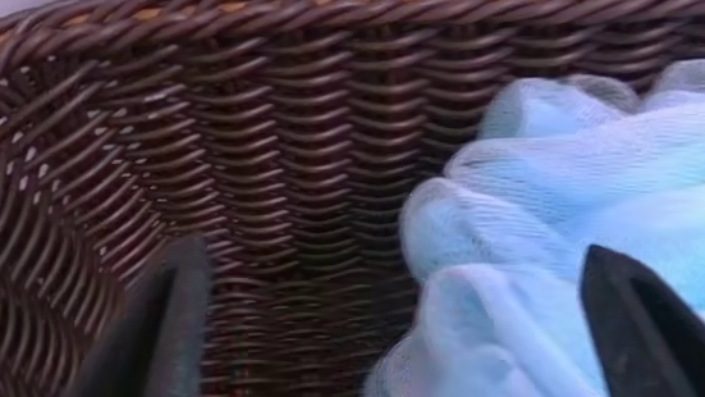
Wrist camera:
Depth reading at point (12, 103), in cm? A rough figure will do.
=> Around 20 cm
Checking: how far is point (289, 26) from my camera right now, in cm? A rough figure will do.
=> Around 20 cm
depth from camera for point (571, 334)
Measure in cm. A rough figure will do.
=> Around 16 cm
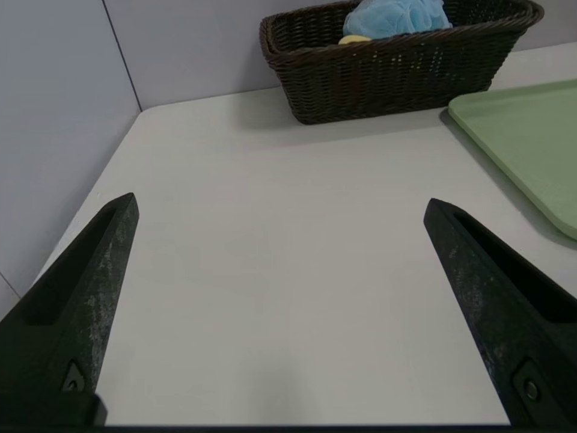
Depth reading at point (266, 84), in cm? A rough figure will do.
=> Around 63 cm
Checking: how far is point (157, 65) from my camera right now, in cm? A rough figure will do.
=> Around 59 cm
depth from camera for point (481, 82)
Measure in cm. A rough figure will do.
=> Around 47 cm
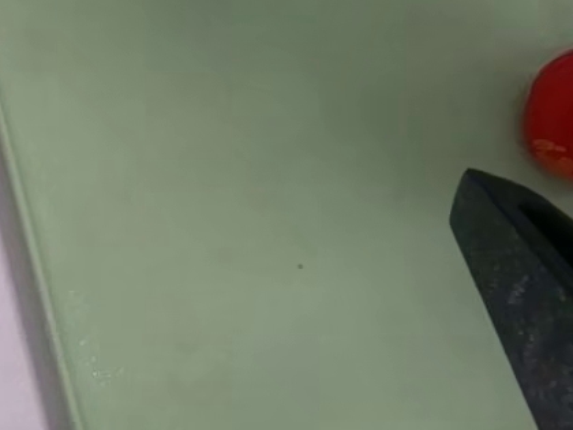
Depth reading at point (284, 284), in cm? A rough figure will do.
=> Around 30 cm
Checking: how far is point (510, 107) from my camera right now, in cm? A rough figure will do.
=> Around 34 cm
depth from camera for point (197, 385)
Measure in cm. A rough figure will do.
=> Around 29 cm
